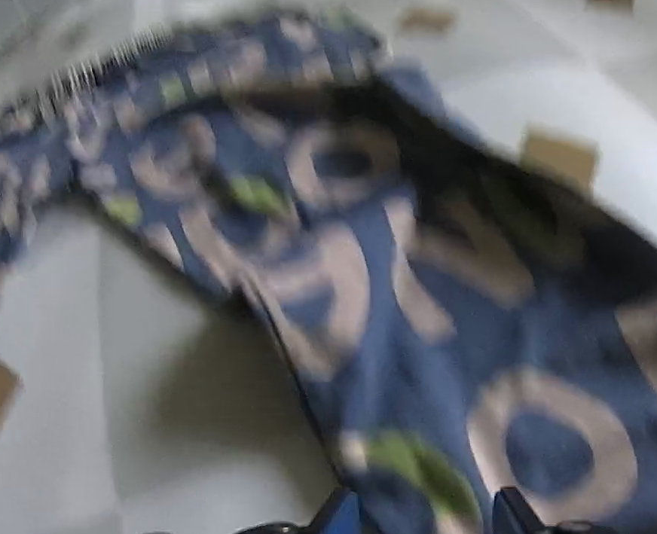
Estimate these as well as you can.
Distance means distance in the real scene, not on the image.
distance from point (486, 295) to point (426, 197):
2.5 inches.
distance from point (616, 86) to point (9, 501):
16.8 inches.
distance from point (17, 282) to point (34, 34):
25.5 inches.
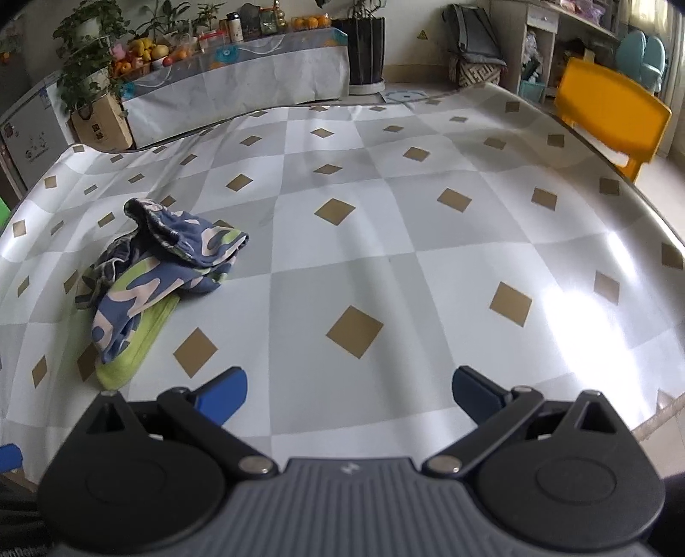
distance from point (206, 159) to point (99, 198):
12.3 inches.
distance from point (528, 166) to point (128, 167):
40.6 inches.
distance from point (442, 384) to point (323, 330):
5.0 inches.
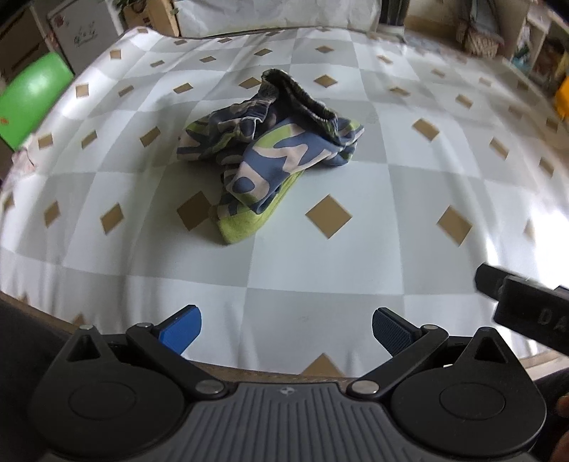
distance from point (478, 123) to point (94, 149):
31.8 inches.
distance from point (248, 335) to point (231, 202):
5.8 inches.
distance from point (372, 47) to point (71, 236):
35.4 inches.
